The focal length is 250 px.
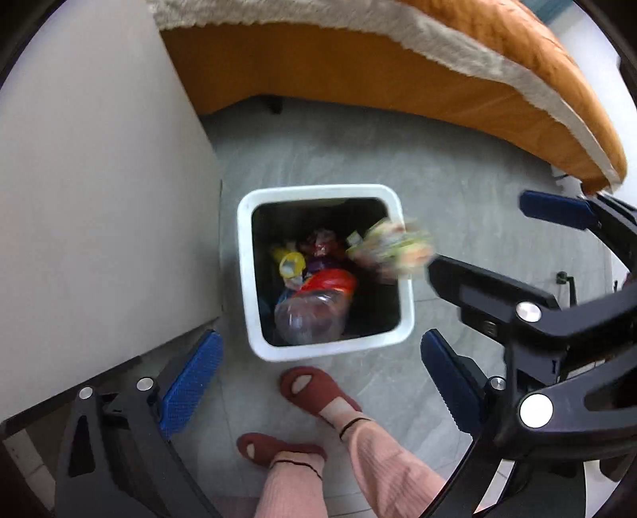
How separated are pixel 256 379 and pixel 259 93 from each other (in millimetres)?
679

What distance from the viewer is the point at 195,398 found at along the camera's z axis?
0.078m

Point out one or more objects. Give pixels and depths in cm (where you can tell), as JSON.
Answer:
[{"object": "plastic bottle", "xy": [310, 319]}, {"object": "blurred wrapper", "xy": [392, 249]}, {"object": "white bin", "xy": [246, 255], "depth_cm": 27.7}]

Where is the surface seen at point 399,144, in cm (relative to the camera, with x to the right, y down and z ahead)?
(24.1, -36.8, 64.4)

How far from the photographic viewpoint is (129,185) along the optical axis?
0.523ft

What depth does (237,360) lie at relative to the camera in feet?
1.788

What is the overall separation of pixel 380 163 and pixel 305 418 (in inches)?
28.22

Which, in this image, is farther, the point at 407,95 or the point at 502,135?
the point at 502,135

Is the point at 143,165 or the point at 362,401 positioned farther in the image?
the point at 362,401

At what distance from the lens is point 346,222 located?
1.419ft

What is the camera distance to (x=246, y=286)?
274 mm

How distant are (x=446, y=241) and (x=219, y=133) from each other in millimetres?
719

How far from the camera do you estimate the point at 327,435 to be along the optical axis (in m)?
0.556

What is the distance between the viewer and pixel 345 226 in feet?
1.487

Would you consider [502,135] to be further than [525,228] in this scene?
No

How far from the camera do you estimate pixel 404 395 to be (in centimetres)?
59.1

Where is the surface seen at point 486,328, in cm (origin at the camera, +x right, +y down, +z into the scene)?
(5.4, 2.0, 6.4)

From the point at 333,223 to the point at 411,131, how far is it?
19.50 inches
